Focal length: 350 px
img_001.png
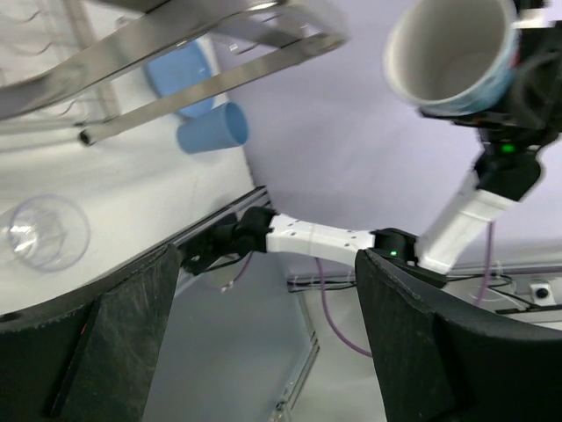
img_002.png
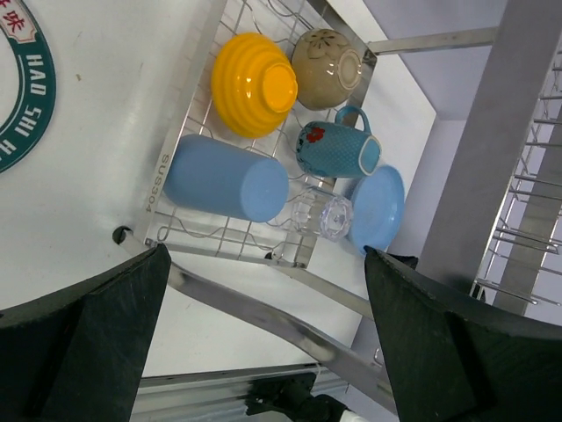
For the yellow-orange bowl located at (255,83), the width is 4.3 inches.
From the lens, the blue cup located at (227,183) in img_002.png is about 12.2 inches away.
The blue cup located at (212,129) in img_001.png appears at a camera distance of 25.2 inches.
